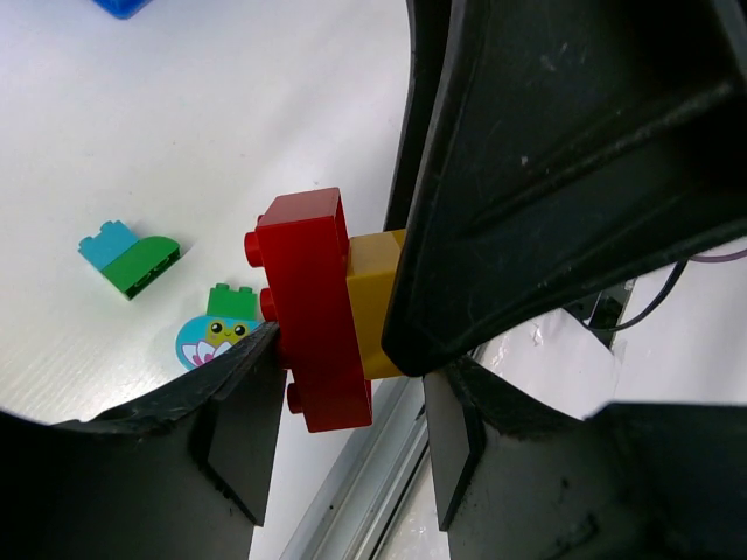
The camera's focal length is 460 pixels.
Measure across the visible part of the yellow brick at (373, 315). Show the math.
True size ≈ 4.2 cm
Opposite edges: (372, 379), (376, 234)
Size in the image = √((376 - 372)² + (379 - 234)²) = 145 px
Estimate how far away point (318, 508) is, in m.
0.335
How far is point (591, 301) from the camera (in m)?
0.457
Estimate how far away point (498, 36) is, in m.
0.074
